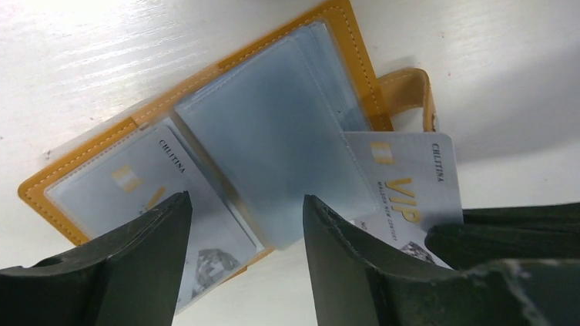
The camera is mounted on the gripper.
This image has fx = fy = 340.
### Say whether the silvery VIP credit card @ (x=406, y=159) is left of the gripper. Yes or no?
no

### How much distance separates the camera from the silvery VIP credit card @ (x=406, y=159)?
Maybe 13.8 cm.

